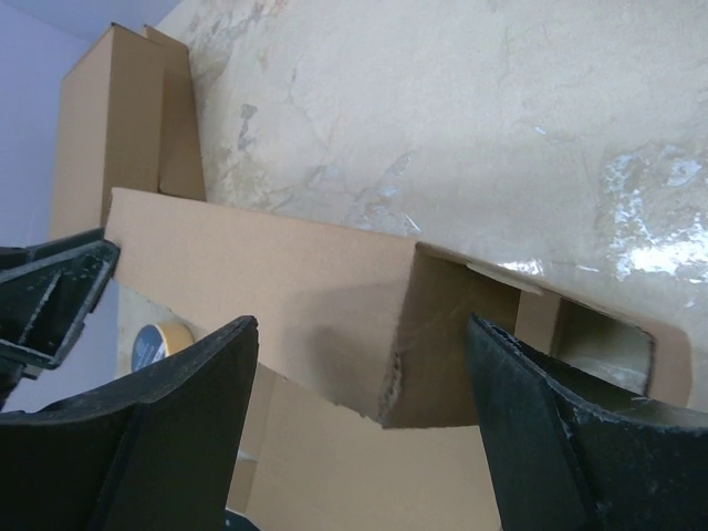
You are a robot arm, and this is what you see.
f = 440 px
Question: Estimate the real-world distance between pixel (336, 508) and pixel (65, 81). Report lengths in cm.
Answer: 63.6

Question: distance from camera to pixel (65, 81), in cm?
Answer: 58.3

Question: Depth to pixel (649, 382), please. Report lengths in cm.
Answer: 23.7

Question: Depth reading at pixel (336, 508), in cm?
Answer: 37.6

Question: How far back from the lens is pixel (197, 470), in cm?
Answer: 9.6

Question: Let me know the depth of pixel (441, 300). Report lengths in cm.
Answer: 14.6

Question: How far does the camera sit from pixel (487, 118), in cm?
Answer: 31.7

